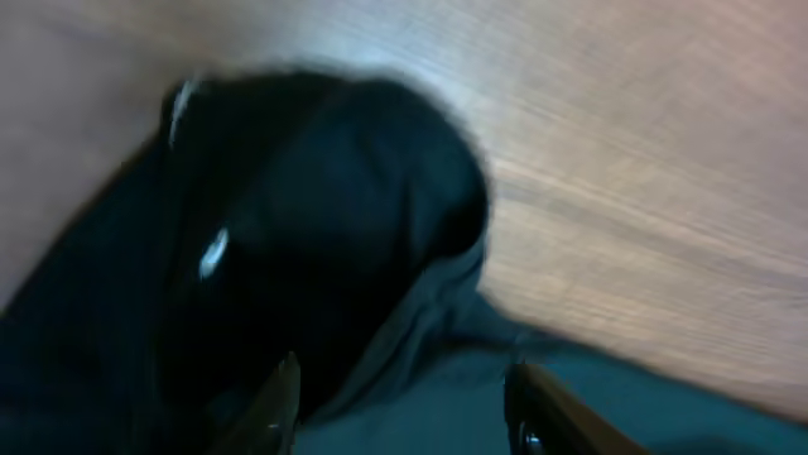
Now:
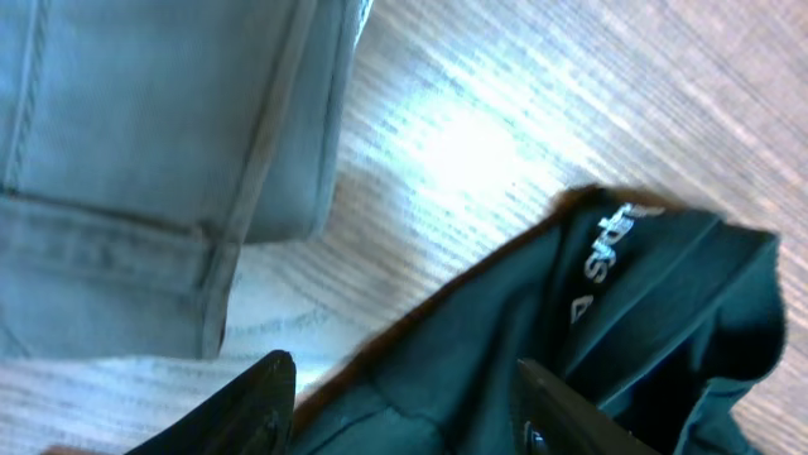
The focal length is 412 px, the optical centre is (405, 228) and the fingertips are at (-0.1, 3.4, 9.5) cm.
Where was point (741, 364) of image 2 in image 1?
[457, 237]
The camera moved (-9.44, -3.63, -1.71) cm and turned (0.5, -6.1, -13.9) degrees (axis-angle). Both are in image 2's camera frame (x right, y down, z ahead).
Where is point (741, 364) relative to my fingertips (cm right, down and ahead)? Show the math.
In image 1: (457, 237)
Lens distortion: small
Without the rotation = (457, 237) rotated by (-0.5, 6.1, 13.9) degrees = (498, 259)
Parallax in x = 498 - 741 = -243 px
Pixels from centre = 498 - 405 = 93 px
Depth = (focal length * move right - pixels from centre * move ahead) / parallax = (412 * (-9.44) - 93 * (-1.71)) / (-243) = (-3889.28 - (-159.03)) / (-243) = -3730.25 / (-243) = 15.4 cm
Right of the camera ≈ 12.8 cm
Down from the camera ≈ 5.1 cm
Offset = (right, down, depth) - fingertips = (12.8, 5.1, 15.4) - (-0.1, 3.4, 9.5) = (12.9, 1.7, 5.9) cm
Would the fingertips close on that exact spot? no
